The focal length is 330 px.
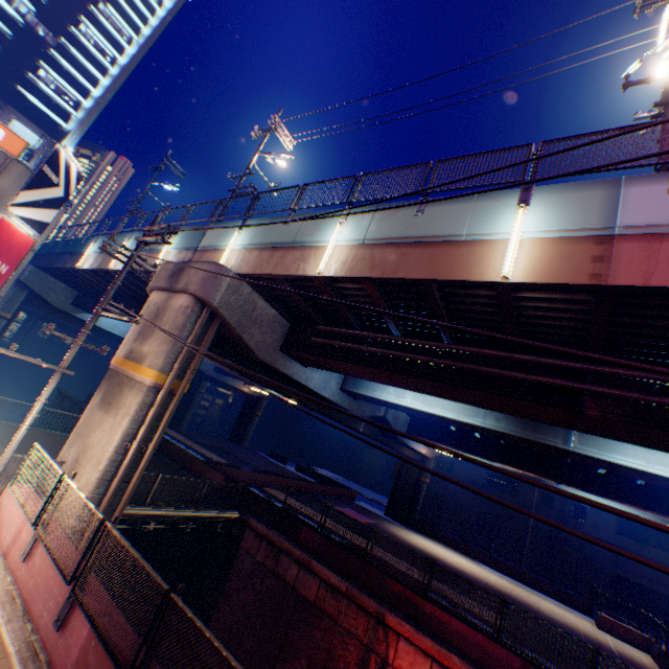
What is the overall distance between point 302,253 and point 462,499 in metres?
41.6

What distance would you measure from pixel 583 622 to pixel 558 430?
19749 millimetres

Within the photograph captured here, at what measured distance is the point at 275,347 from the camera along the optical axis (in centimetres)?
1415

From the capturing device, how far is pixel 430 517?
151 feet

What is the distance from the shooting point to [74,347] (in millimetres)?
10336

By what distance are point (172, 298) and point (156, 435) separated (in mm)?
4790

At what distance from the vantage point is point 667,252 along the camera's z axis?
581 cm

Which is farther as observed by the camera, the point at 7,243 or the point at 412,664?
the point at 7,243

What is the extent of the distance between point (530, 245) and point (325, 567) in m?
14.4

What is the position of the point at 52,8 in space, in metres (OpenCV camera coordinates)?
(-30.63, -35.41, 36.38)

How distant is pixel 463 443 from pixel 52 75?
184 ft

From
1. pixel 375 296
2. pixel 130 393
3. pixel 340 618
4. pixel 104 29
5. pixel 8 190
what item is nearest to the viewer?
pixel 375 296

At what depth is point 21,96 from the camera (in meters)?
35.3

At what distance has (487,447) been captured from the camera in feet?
77.5

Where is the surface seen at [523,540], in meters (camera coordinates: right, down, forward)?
(20.71, 22.66, 36.72)

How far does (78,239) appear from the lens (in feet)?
80.9

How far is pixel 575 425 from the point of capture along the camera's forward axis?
30.8 feet

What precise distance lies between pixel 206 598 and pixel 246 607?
260 cm

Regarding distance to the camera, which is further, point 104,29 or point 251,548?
point 104,29

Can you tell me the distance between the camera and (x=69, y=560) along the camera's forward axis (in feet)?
20.7

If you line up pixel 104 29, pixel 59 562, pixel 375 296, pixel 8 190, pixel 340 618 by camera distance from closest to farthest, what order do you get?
pixel 59 562 → pixel 375 296 → pixel 340 618 → pixel 8 190 → pixel 104 29

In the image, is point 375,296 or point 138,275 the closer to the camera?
point 375,296

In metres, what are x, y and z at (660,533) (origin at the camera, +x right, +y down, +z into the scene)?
(31.64, 19.35, 32.50)
